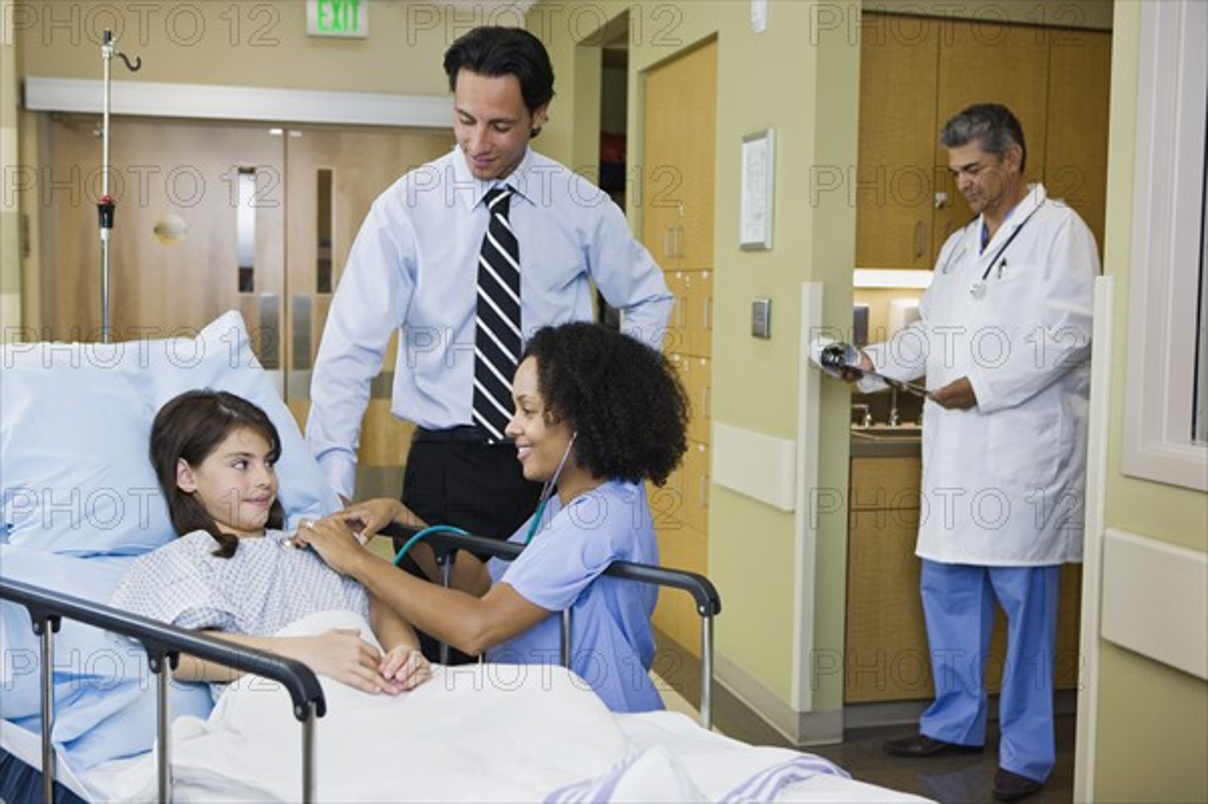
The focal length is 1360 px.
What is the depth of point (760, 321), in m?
3.99
